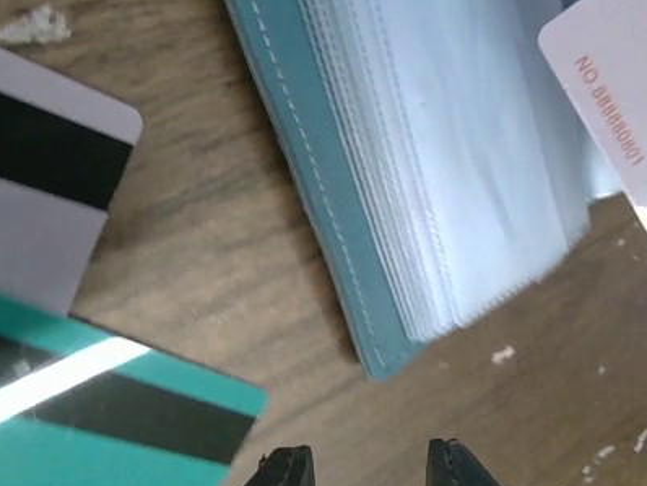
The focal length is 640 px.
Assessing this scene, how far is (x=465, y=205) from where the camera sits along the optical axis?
0.456ft

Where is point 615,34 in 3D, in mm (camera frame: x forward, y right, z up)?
(112, 53, 38)

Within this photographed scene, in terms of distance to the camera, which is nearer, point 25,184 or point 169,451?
point 25,184

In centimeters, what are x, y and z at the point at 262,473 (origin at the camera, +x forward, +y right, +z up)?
(8.3, -0.8, -3.0)

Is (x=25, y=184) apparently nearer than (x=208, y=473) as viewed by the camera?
Yes

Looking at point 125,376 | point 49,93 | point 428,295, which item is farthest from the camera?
point 428,295

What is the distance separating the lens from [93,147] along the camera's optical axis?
0.109m

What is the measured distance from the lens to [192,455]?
13.7cm

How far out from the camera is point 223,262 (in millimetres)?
129

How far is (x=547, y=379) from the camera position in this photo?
0.207 meters

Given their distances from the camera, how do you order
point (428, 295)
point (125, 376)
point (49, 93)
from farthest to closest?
1. point (428, 295)
2. point (125, 376)
3. point (49, 93)

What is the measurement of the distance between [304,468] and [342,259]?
57 mm

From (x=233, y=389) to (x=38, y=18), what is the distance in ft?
0.261

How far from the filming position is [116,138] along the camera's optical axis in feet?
0.361

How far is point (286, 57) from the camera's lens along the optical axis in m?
0.113

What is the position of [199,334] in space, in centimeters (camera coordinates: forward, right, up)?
(13.0, -2.5, -1.8)

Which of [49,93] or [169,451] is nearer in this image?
[49,93]

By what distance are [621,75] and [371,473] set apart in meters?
0.117

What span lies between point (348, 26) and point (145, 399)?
0.264 ft

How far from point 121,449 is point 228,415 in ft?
0.075

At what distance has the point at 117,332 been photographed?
121mm

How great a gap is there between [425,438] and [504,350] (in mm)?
36

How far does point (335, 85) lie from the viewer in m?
0.118
